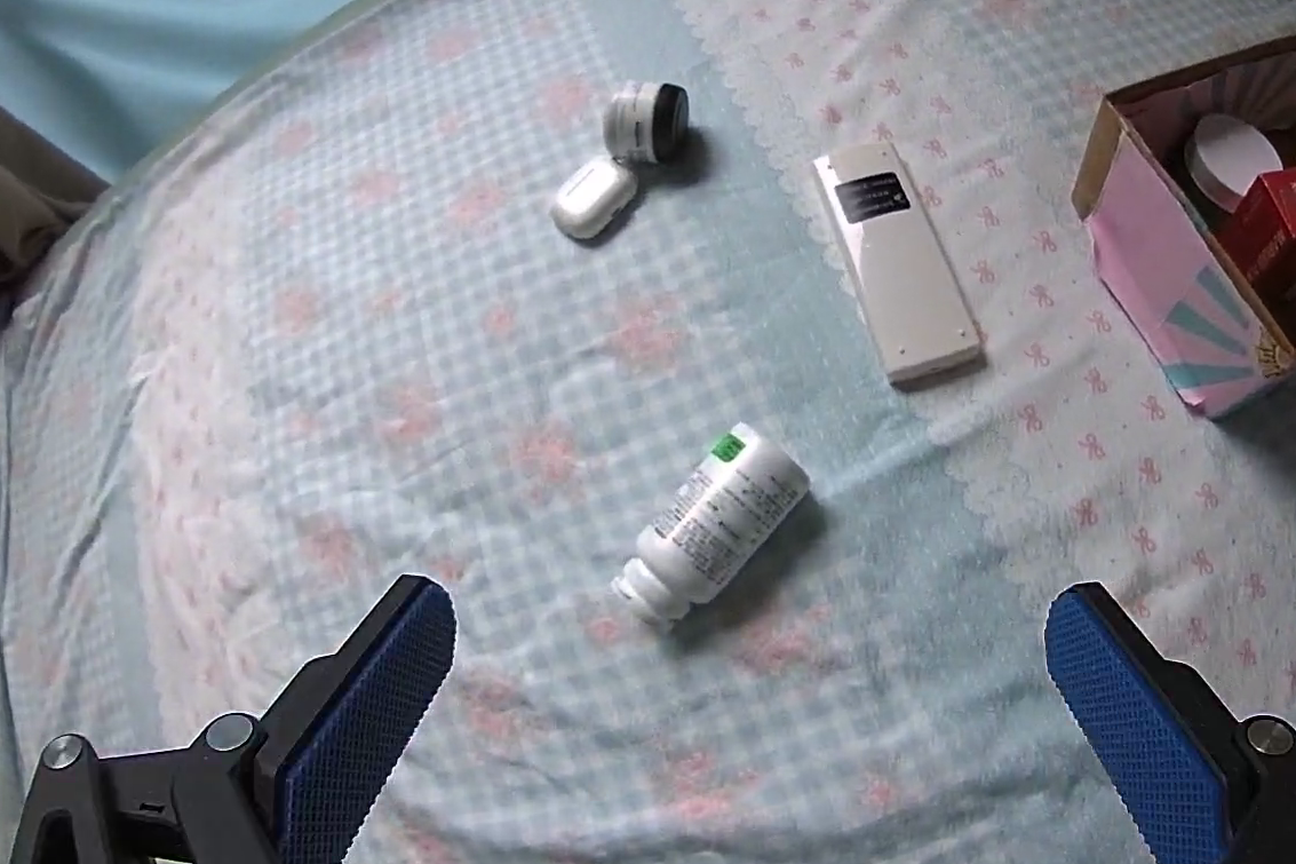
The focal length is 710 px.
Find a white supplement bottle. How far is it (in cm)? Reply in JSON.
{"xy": [737, 497], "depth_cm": 33.0}
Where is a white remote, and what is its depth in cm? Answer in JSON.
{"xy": [921, 322], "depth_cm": 38.3}
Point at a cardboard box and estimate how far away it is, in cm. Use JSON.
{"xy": [1207, 326], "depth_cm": 31.8}
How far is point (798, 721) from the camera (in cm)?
32.5
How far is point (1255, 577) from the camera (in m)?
0.310
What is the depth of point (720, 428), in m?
0.390
